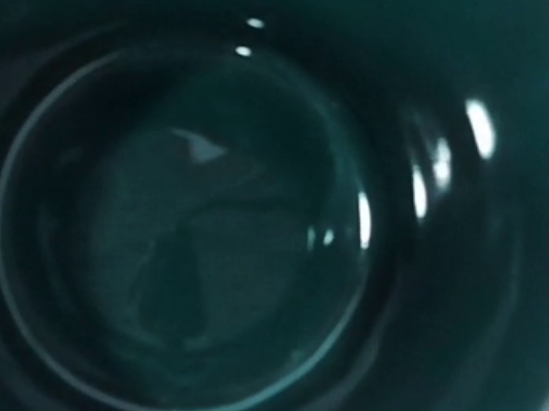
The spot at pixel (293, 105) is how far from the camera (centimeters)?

~14.6 centimeters.

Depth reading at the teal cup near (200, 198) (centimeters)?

~14.5 centimeters.

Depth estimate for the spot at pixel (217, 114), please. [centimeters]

~14.5 centimeters.

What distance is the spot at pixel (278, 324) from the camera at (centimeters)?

~14.6 centimeters.

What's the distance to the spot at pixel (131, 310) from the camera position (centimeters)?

~14.1 centimeters.

